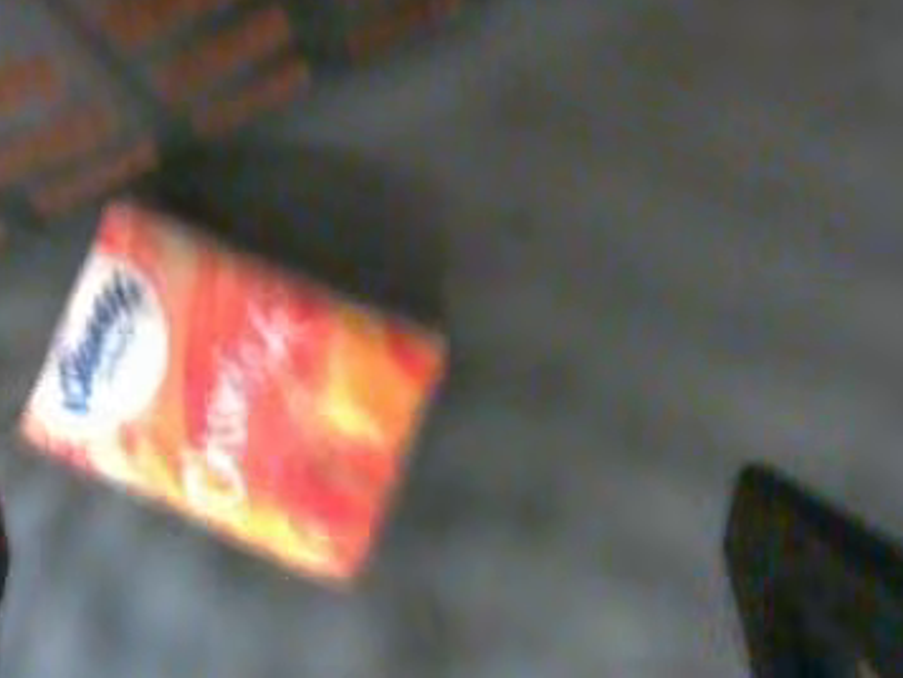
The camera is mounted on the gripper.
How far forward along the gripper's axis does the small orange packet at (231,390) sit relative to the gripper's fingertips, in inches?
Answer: Approximately 2.4in.
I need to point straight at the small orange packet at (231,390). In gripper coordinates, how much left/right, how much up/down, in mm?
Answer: It's 27mm to the left and 28mm down in the gripper's frame.
